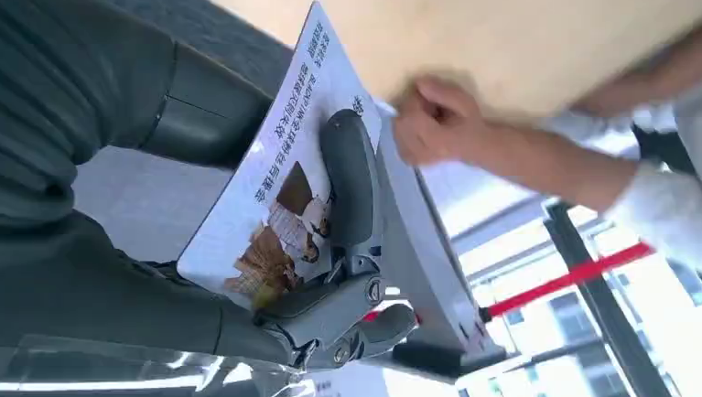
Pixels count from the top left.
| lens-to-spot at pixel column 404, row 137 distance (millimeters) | 417 |
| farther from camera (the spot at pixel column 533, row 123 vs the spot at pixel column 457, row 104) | spot at pixel column 533, row 123 |
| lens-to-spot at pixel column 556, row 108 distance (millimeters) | 523 |
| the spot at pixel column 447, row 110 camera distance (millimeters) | 410 |
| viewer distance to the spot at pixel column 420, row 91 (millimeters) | 394 |
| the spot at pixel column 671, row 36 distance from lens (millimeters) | 465 |
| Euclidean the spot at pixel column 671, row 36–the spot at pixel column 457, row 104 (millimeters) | 292 |
